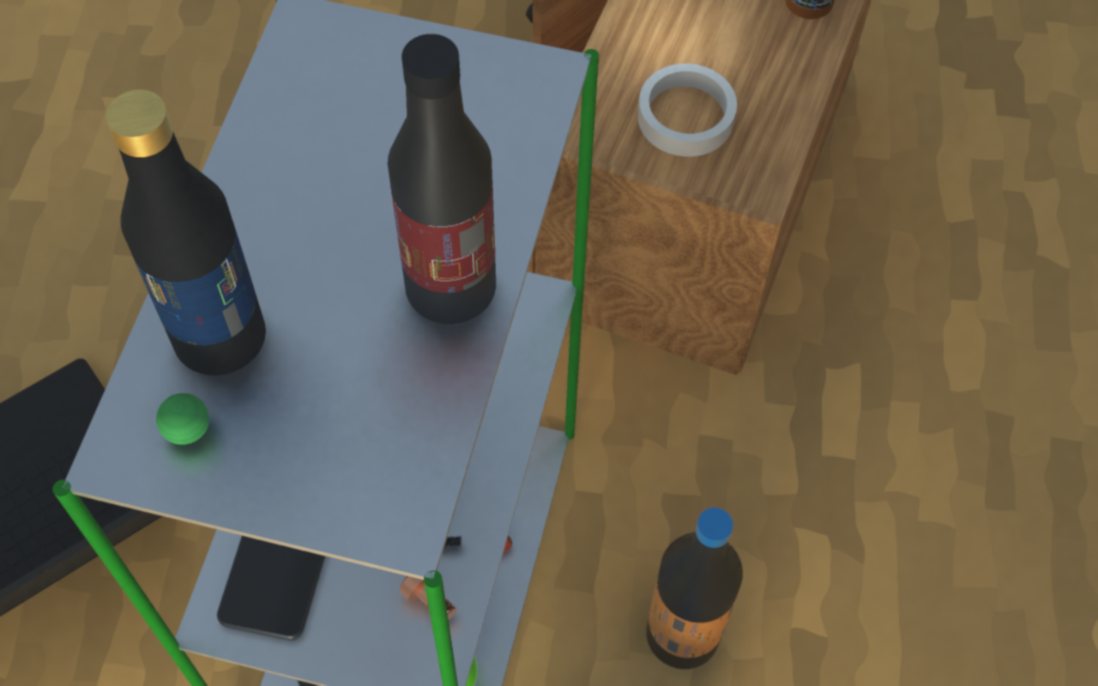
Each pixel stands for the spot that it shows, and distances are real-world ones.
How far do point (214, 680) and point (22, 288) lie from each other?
531mm

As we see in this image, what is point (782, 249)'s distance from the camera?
165.4 centimetres

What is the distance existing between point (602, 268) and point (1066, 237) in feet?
1.927

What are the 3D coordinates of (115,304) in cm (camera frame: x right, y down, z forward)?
(-49.7, -4.4, 170.8)

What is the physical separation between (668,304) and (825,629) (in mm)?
377

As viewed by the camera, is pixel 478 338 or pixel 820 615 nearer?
pixel 478 338

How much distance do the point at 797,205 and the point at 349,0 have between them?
67.3 cm

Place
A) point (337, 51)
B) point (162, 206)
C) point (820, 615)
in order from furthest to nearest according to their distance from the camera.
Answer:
point (820, 615)
point (337, 51)
point (162, 206)

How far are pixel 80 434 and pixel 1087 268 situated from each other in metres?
1.163

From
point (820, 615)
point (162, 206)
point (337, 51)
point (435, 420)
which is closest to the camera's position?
point (162, 206)

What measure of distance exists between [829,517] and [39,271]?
3.091ft

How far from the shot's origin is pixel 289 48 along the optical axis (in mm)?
1070

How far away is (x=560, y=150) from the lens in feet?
3.378

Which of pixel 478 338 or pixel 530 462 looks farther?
pixel 530 462

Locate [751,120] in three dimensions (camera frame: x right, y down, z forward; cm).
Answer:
(19.9, -21.9, 146.5)

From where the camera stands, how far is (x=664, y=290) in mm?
1578

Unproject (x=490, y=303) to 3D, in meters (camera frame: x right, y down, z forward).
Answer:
(-0.038, -0.025, 0.970)

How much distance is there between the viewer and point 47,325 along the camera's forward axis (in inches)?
66.68

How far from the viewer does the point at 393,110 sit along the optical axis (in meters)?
1.044

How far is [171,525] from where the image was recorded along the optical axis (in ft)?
5.182

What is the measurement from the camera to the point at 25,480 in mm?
1589

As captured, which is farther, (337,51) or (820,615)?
(820,615)

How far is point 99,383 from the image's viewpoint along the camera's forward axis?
164.6 cm
